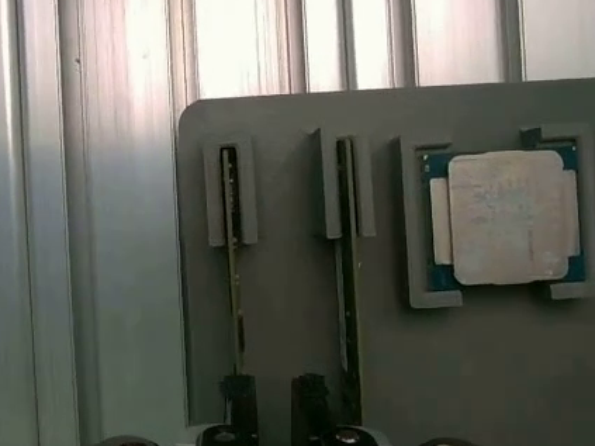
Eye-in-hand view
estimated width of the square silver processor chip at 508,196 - 4.0 centimeters.
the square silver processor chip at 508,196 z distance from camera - 18.0 centimeters.
